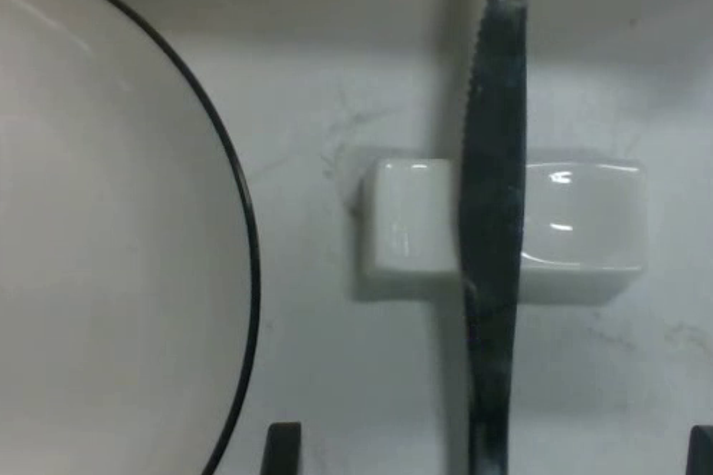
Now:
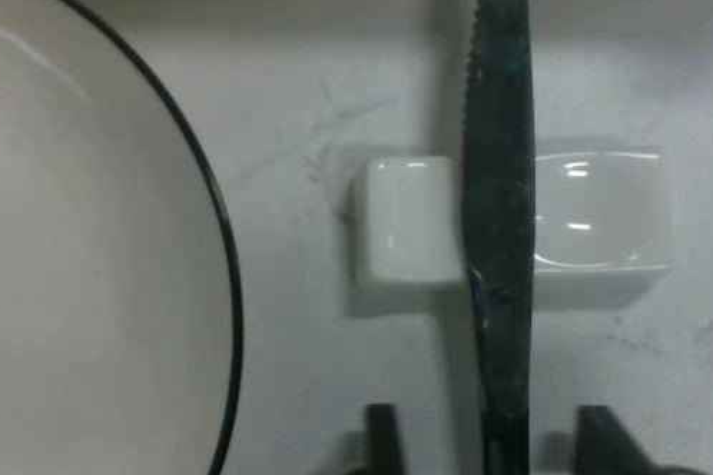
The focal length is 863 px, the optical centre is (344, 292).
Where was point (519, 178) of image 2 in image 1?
[512, 182]
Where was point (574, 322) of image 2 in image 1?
[557, 316]
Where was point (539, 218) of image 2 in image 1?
[527, 219]
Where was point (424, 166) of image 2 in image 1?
[427, 168]
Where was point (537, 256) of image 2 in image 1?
[524, 254]
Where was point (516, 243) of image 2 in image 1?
[506, 242]
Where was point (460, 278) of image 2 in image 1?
[455, 270]
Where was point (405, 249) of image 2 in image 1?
[407, 241]
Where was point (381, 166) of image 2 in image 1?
[389, 166]
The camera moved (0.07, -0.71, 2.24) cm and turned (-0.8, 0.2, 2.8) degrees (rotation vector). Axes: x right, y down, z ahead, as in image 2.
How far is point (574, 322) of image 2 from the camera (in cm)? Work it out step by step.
Same point in image 1: (557, 316)
Lens distortion: small
Without the rotation = (557, 316) rotated by (0.8, -0.2, -2.8) degrees = (554, 294)
Parallax in y = 294 - 322 = -28 px
Pixels from centre = 294 - 292 = 2 px
Depth = (focal length * move down - pixels from centre * move ahead) / parallax = (863 * (-0.71) - 2 * 2.24) / (-28) = (-612.73 - 4.48) / (-28) = -617.21 / (-28) = 22.0 cm
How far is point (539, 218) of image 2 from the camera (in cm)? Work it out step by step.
Same point in image 1: (527, 219)
Lens distortion: small
Without the rotation = (527, 219) rotated by (0.8, -0.2, -2.8) degrees = (520, 198)
Parallax in y = 198 - 218 = -20 px
Pixels from centre = 198 - 292 = -94 px
Depth = (focal length * move down - pixels from centre * move ahead) / parallax = (863 * (-0.71) - (-94) * 2.24) / (-20) = (-612.73 - (-210.56)) / (-20) = -402.17 / (-20) = 20.1 cm
